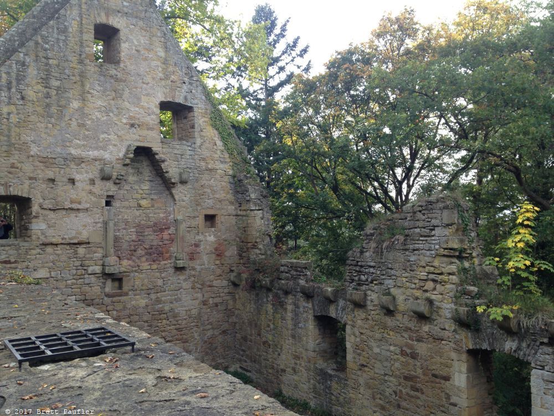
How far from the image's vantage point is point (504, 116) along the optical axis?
38.6 feet

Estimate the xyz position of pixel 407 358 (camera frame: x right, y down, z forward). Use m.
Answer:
(2.15, 2.47, 7.96)

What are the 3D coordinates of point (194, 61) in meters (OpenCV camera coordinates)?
(-3.03, -5.39, 17.75)

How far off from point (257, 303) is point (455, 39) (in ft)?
33.0

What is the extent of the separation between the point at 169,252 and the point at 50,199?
9.98 feet

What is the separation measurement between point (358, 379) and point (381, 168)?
7.08m

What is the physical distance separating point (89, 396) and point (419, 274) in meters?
5.67

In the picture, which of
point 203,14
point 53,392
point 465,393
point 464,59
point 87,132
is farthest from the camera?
point 203,14

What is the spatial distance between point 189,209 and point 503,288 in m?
7.58

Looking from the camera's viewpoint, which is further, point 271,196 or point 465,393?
point 271,196

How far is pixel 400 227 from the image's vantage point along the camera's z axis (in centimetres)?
827

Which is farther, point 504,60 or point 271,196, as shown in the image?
point 271,196

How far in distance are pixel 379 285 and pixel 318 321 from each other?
2.13 meters

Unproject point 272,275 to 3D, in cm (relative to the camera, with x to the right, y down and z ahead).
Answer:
(-10, 160, 1138)

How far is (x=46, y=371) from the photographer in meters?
4.01

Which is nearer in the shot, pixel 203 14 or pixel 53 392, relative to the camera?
pixel 53 392

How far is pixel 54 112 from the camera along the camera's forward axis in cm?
1016

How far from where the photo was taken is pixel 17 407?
3256mm

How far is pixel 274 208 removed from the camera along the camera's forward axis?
55.3 ft

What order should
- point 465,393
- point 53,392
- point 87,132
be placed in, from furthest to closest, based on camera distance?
point 87,132
point 465,393
point 53,392

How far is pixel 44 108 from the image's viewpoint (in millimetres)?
10055

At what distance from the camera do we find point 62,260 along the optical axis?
10234 mm

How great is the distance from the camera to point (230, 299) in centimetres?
1281
